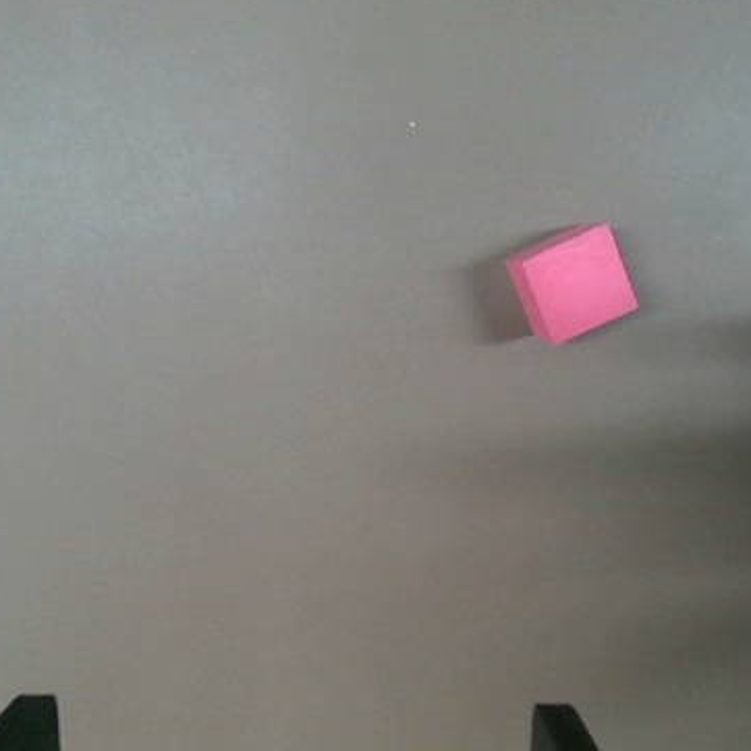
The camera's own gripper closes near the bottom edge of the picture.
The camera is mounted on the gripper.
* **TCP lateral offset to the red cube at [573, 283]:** right: 15.5 cm
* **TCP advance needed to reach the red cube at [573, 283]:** 36.5 cm
